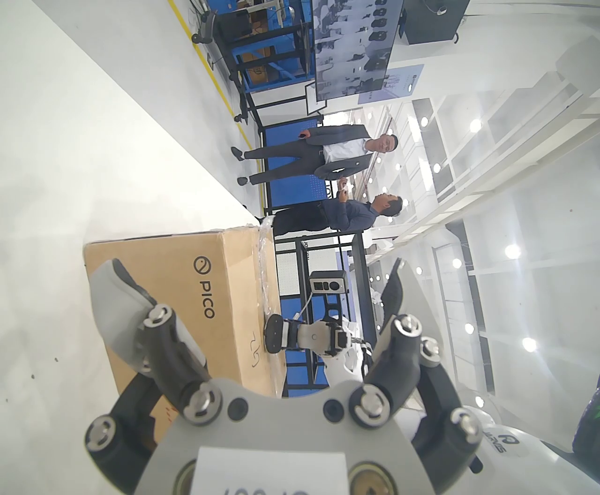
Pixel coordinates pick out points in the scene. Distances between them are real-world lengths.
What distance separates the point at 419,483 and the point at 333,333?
0.32 m

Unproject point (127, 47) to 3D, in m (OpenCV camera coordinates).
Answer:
(-0.865, -1.108, 1.113)

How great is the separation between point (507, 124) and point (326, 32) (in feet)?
11.96

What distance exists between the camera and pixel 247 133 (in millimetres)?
3218

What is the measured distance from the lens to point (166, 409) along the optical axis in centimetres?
23.3

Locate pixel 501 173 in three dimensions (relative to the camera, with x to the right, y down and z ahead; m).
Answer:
(3.891, -1.410, 3.816)

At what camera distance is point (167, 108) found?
4.757 feet

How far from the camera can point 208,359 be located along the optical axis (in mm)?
224

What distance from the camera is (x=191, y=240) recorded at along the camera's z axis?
20.5 cm

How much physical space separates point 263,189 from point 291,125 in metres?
1.28

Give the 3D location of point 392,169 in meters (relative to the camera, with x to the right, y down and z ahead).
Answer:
(2.658, -2.049, 5.555)

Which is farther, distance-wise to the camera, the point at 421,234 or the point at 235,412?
the point at 421,234

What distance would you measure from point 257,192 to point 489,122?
14.338ft

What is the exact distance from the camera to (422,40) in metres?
2.71

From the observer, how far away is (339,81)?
8.853 ft

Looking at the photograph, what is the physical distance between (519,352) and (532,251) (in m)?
2.06

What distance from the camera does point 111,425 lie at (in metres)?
0.06

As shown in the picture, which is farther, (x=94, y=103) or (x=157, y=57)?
(x=157, y=57)

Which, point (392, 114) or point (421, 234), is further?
point (421, 234)

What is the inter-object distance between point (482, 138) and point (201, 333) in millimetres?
5719

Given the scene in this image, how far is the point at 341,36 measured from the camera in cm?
219.7

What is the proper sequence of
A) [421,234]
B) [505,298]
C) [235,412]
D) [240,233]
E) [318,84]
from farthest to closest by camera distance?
[421,234]
[505,298]
[318,84]
[240,233]
[235,412]

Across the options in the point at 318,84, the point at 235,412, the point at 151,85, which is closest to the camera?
the point at 235,412
